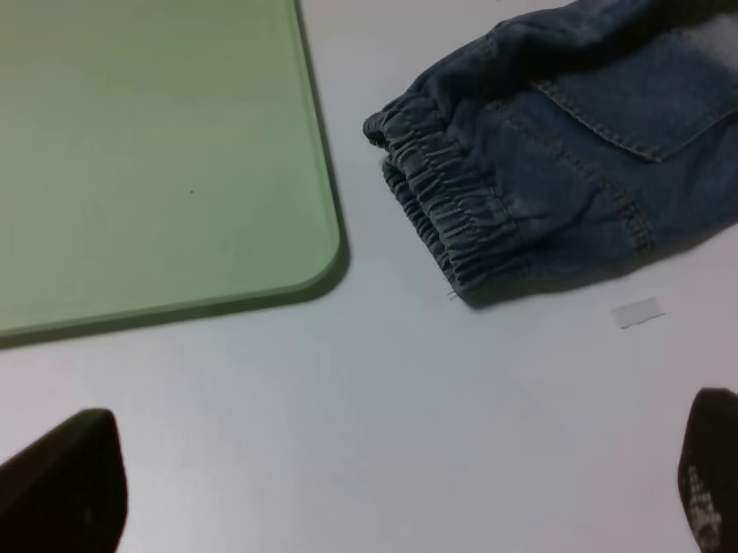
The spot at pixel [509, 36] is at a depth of 17.4 in.
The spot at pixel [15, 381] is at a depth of 14.8 in.
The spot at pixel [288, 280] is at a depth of 16.1 in.
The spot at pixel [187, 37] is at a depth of 20.1 in.
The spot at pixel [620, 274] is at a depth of 16.4 in.
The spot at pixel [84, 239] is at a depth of 16.6 in.
